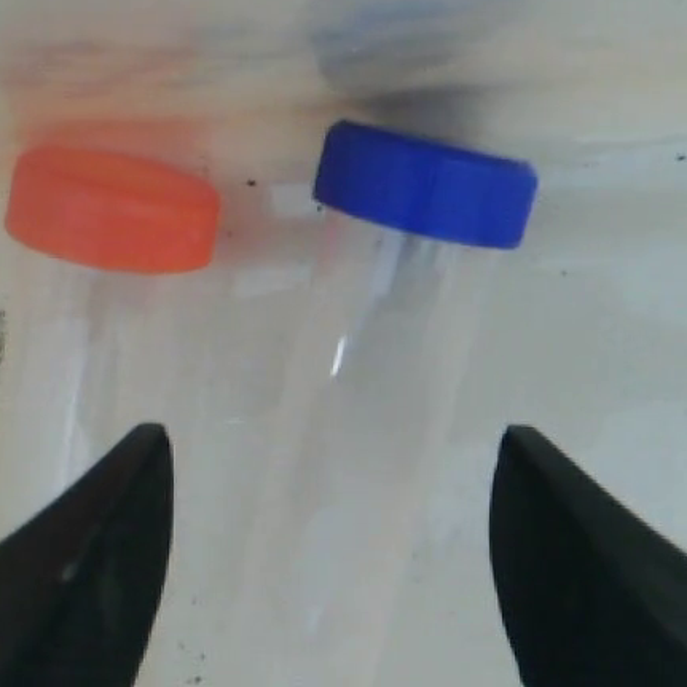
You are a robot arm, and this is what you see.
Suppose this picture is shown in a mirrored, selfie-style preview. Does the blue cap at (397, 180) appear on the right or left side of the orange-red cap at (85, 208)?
Left

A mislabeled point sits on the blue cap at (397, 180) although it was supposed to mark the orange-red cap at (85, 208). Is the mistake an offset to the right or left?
Right

